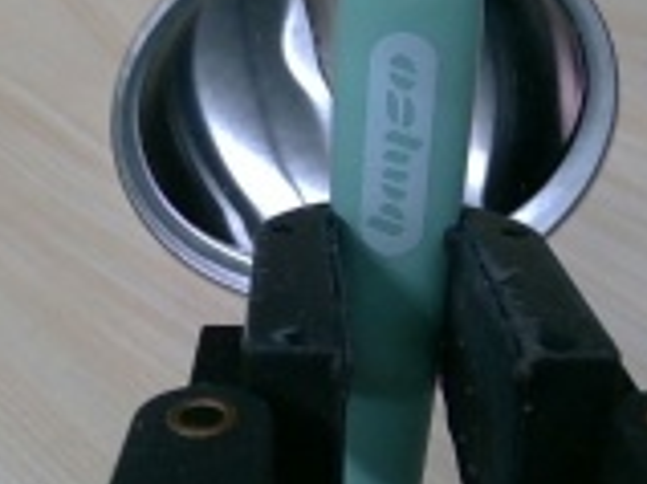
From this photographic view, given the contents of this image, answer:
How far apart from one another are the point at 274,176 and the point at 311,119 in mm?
19

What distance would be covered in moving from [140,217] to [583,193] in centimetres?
12.0

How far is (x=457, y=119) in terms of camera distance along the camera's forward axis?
0.09m

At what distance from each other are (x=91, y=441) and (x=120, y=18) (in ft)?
0.45

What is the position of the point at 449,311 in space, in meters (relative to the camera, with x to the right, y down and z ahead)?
(0.013, 0.007, 0.095)

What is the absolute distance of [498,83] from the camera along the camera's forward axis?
0.24 m

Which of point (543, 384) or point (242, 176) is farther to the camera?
point (242, 176)

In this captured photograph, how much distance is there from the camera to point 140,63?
0.27m

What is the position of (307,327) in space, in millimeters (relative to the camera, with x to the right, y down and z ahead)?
(-1, 7, 76)

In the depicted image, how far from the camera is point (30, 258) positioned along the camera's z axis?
0.25 meters

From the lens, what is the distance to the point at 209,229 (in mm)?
239

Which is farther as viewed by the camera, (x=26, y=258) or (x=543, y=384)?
(x=26, y=258)

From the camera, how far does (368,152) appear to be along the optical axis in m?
0.09

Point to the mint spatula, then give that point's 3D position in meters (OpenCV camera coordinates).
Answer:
[396,132], at (0.007, -0.011, 0.088)

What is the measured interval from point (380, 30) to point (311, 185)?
0.15 m

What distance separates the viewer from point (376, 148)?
3.51 inches

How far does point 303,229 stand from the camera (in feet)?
0.31
